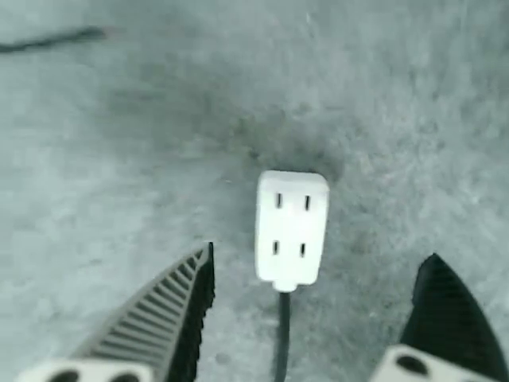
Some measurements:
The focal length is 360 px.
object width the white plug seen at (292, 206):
3.2 cm.
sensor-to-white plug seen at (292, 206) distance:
16.3 cm.
